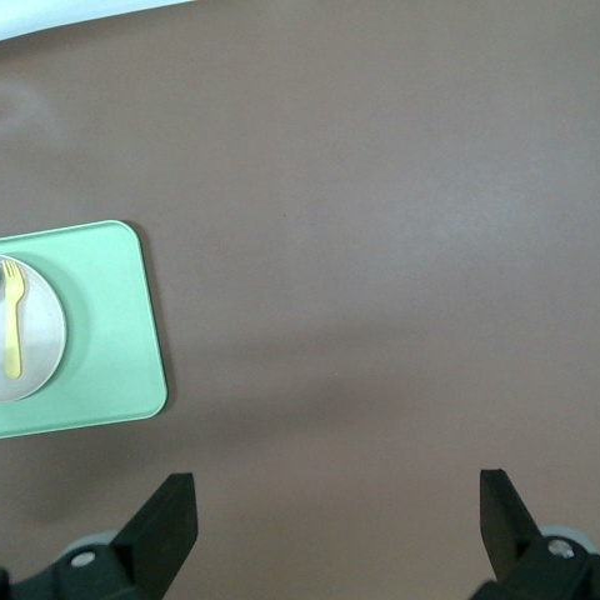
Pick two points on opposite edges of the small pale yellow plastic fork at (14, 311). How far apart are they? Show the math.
Real size ≈ 15.5 cm
Edges: (14, 263), (15, 378)
Size in pixels = √((15 - 14)² + (378 - 263)²) = 115 px
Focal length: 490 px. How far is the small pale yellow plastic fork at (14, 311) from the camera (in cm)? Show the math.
Distance = focal length × real size / size in pixels = 490 × 15.5 / 115 = 66.0 cm
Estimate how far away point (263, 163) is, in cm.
61.7
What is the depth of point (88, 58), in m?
0.618
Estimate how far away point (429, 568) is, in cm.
65.0
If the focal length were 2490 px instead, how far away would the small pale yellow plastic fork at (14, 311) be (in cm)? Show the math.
Distance = focal length × real size / size in pixels = 2490 × 15.5 / 115 = 335.6 cm
